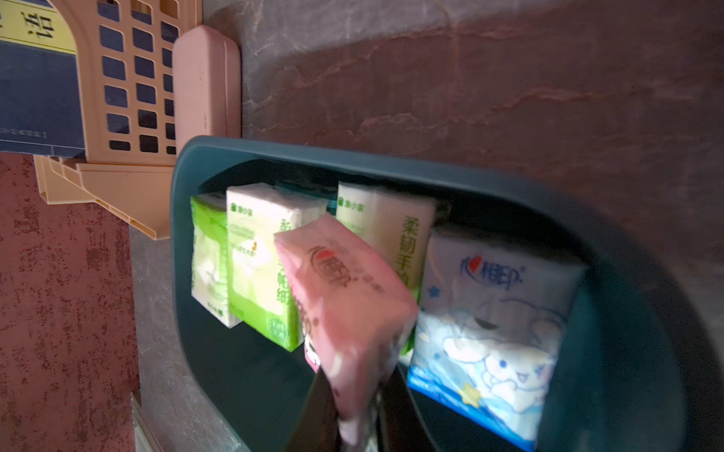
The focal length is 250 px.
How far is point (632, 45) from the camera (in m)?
0.09
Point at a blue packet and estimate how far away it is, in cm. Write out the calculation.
Position in the image: (489, 336)
Edges: (460, 413), (511, 239)
Apparent size = √((511 - 460)² + (413 - 239)²) = 181 px
Actual size ≈ 7.3 cm
Distance = focal length × actual size / apparent size = 250 × 7.3 / 181 = 10.1 cm
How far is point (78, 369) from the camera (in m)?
0.49
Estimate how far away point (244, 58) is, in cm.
21.9
